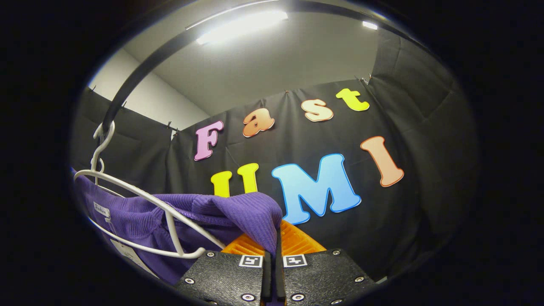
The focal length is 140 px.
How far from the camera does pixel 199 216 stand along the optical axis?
0.374 ft

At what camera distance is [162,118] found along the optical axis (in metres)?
1.479

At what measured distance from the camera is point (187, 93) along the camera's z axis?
1854mm

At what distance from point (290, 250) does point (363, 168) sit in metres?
0.569

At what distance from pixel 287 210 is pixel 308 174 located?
0.196 meters

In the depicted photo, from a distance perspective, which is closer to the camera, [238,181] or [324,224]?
[324,224]

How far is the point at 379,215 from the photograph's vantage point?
380 mm

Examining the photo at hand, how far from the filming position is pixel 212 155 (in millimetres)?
821

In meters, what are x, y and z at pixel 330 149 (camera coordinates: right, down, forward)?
(0.267, -0.036, 0.598)

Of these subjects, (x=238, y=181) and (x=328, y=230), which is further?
(x=238, y=181)

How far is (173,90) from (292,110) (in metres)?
2.270

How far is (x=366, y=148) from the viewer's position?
52.9cm

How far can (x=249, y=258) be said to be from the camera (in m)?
0.063

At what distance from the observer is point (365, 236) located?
0.356 metres

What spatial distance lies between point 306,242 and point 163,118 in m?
2.317

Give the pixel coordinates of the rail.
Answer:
(136, 76)

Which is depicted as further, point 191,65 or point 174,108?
point 174,108

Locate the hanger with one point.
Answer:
(145, 195)

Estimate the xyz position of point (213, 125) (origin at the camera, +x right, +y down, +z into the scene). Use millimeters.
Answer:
(-459, -269, 964)
